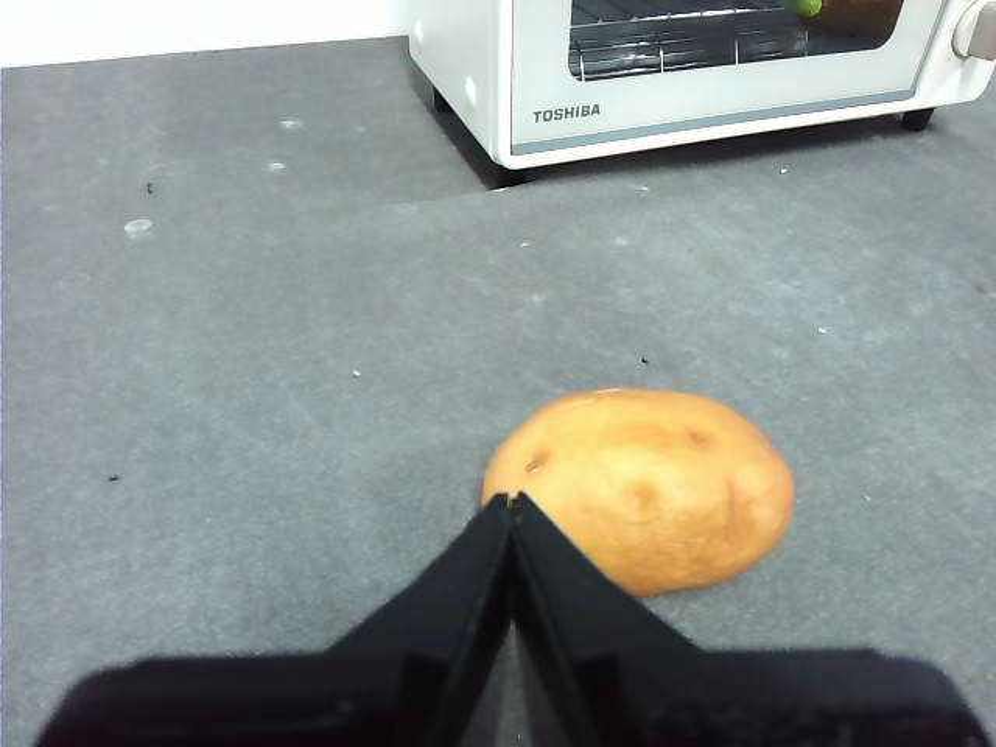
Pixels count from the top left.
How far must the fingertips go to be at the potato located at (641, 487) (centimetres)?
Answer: The potato located at (641, 487) sits 7.7 cm from the gripper's fingertips.
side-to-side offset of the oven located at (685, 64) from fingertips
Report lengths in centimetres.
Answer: The lateral shift required before the jaws line up with the oven located at (685, 64) is 10.2 cm right.
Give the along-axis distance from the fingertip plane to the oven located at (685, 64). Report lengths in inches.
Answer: In the gripper's forward direction, the gap from the tips to the oven located at (685, 64) measures 13.7 in.
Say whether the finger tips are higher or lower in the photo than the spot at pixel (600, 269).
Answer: The finger tips are lower in the photo.
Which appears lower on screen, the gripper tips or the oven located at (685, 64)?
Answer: The gripper tips are lower in the picture.
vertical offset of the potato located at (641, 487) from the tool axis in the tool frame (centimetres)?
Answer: The TCP, moving up or down in the end effector's frame to center on the potato located at (641, 487), needs to go 2.5 cm down.
